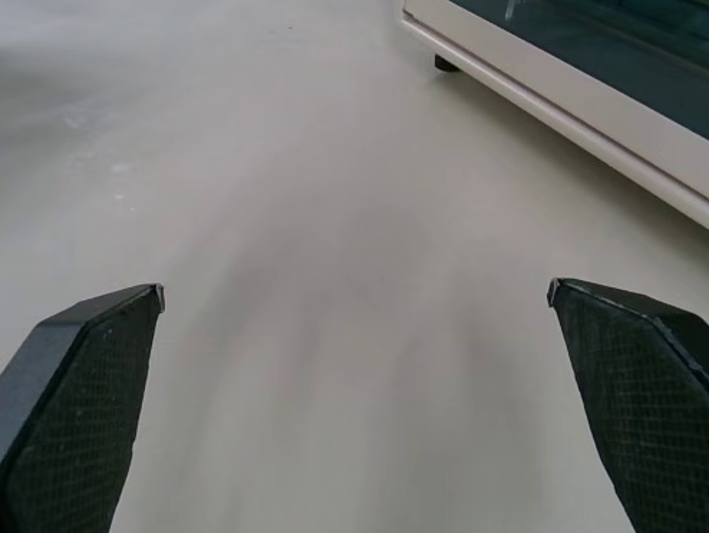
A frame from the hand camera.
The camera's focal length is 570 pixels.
1. Tell which is farther away: the spot at (613, 101) or the spot at (92, 418).
Ranking the spot at (613, 101) and the spot at (92, 418) by depth, the farther comes out as the spot at (613, 101).
2. Which is farther out, the spot at (327, 288) or the spot at (637, 339)?
Between the spot at (327, 288) and the spot at (637, 339), the one lying at greater depth is the spot at (327, 288).
3. Distance of the spot at (92, 418) relative to the spot at (27, 413)? (in centimetres)
Taking depth into account, the spot at (27, 413) and the spot at (92, 418) are 1.2 cm apart.
4. Which one is less deep in the scene, the spot at (27, 413) or the spot at (468, 504)?
Between the spot at (27, 413) and the spot at (468, 504), the one closer to the camera is the spot at (27, 413).
